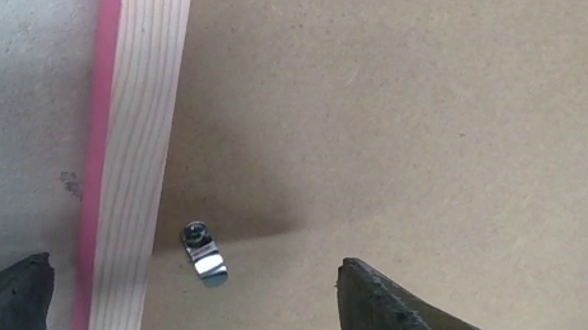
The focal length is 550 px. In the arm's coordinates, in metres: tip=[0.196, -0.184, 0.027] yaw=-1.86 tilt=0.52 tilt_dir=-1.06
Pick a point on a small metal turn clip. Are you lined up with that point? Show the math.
Small metal turn clip: at (204, 255)
Spot straight below the gripper: (176, 234)
Gap right in the image: about 0.007 m
Gap up in the image: about -0.007 m
Image right, in the arm's axes = (cos(yaw), sin(yaw)) = (cos(-1.86), sin(-1.86)) = (-0.285, -0.958)
Image up, in the arm's axes = (-sin(yaw), cos(yaw)) = (0.958, -0.285)
Move = gap right * image right + gap up * image up = 0.007 * (-0.285, -0.958) + (-0.007) * (0.958, -0.285) = (-0.009, -0.005) m
Goal = tip + move = (0.196, -0.184) + (-0.009, -0.005) = (0.187, -0.189) m
Length of the move = sqrt((-0.009)^2 + (-0.005)^2) = 0.010 m
Lined up (within 0.02 m)? 0.010 < 0.02, so yes
